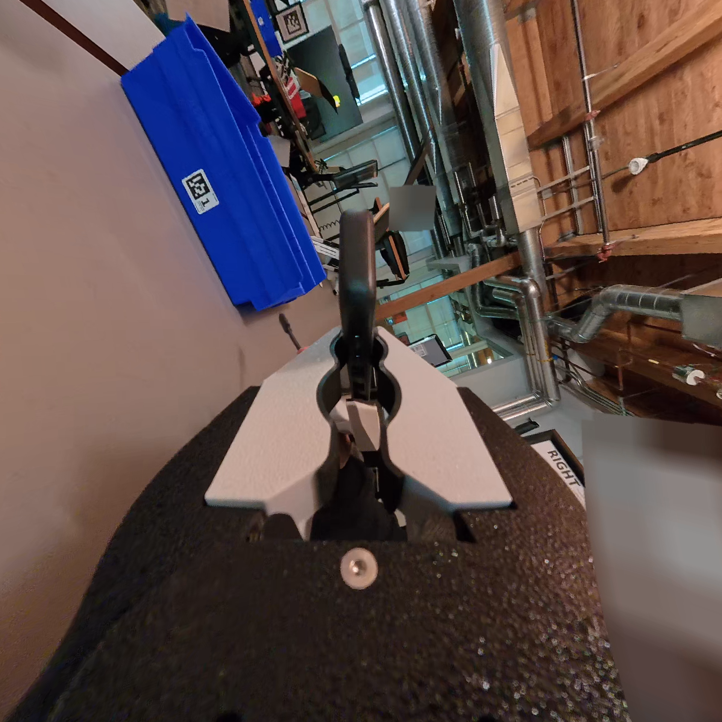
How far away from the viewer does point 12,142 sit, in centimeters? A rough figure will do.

It's about 19 centimeters away.

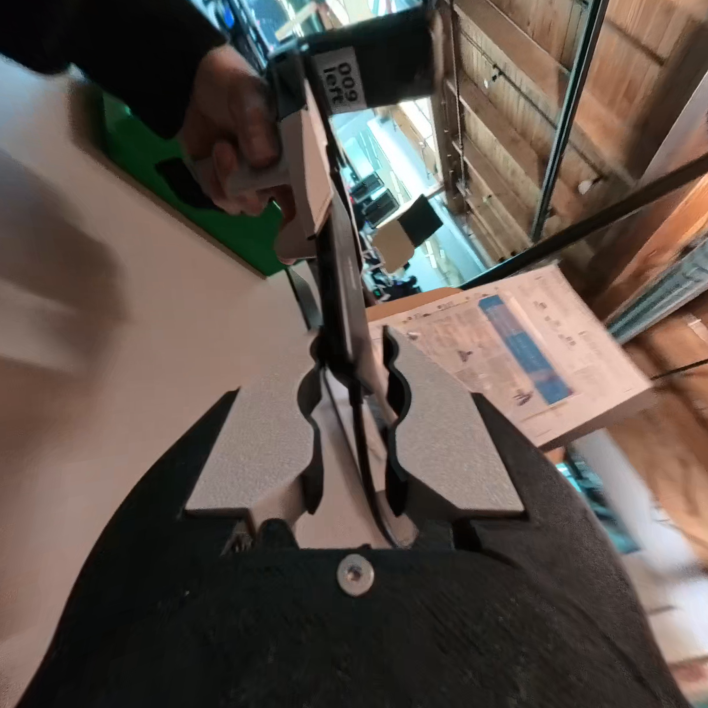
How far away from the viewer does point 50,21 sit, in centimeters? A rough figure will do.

It's about 17 centimeters away.

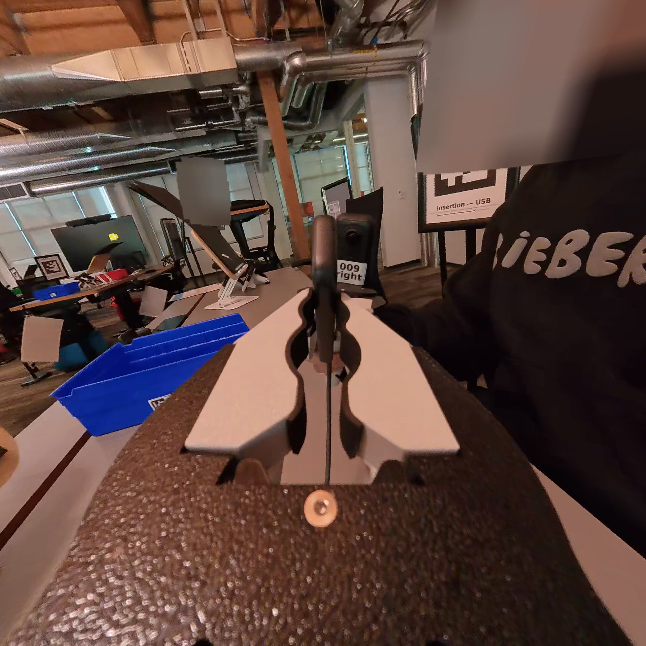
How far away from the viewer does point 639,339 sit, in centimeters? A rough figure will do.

It's about 25 centimeters away.

